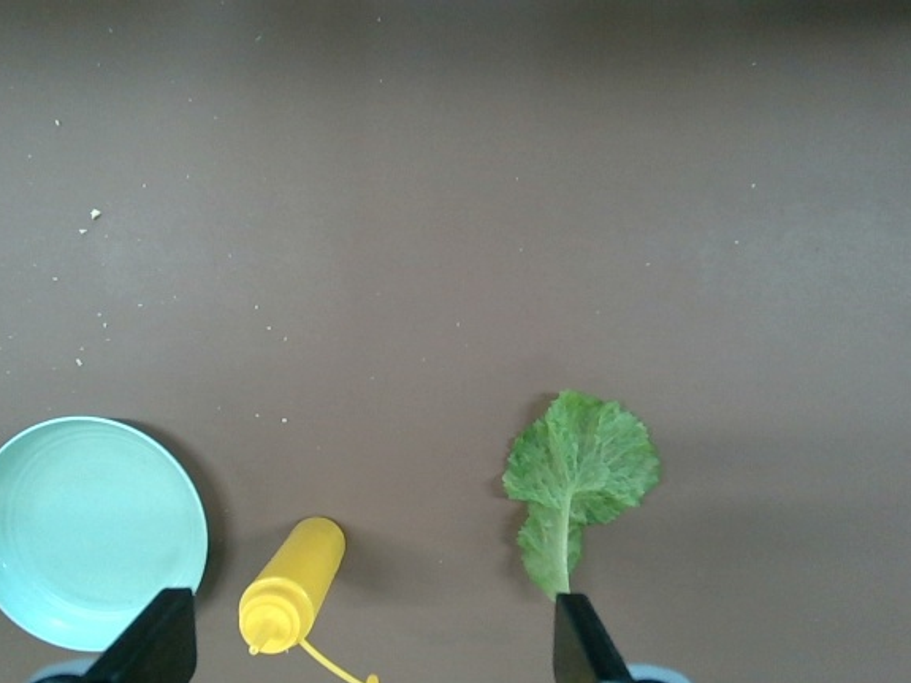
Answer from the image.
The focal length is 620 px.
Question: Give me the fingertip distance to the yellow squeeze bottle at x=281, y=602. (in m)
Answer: roughly 0.234 metres

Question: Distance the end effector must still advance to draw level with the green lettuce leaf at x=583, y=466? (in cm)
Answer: roughly 32.3 centimetres

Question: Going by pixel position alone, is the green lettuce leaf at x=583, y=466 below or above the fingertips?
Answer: above

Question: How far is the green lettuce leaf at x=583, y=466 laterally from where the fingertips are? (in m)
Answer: right: 0.144 metres

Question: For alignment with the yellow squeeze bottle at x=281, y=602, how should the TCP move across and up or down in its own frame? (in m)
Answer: left: 0.073 metres and down: 0.098 metres

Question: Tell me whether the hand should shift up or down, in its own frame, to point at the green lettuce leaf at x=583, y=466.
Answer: down

